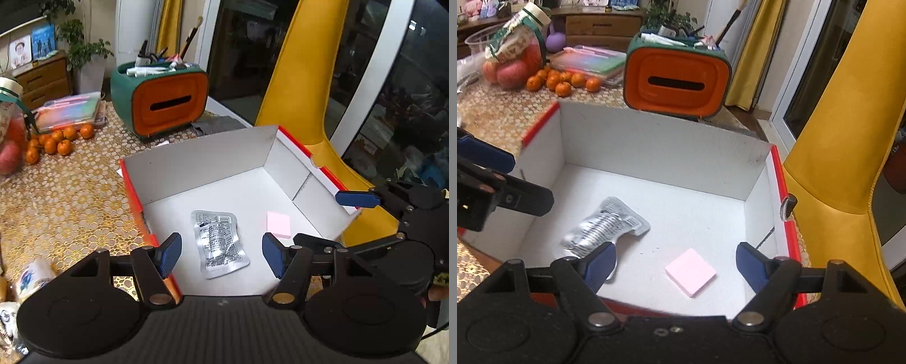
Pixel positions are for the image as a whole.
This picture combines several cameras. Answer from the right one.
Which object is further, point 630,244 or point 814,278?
point 630,244

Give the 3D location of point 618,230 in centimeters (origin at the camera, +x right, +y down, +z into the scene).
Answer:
(-7.2, 5.4, 27.8)

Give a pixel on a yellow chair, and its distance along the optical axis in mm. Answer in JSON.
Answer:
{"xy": [852, 126], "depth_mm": 321}

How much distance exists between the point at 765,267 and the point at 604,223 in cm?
21.9

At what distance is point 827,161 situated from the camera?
0.366 m

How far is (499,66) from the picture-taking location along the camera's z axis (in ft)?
1.480

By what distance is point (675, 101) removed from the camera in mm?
455

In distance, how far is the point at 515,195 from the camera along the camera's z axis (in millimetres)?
117

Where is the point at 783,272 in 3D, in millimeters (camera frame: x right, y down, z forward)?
(37, 33, 82)

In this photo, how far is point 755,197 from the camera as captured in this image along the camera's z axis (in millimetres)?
325

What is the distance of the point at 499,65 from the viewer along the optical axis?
0.449m

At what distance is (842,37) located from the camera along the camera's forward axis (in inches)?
44.42

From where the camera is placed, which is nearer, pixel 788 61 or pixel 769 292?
pixel 769 292

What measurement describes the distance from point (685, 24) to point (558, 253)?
1620 mm

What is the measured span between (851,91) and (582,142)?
40.8cm

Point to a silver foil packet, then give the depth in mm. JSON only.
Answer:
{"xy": [604, 227], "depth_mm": 275}

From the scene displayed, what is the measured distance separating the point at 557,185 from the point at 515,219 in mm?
99

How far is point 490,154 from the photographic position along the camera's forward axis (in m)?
0.155

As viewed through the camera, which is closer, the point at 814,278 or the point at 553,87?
the point at 814,278
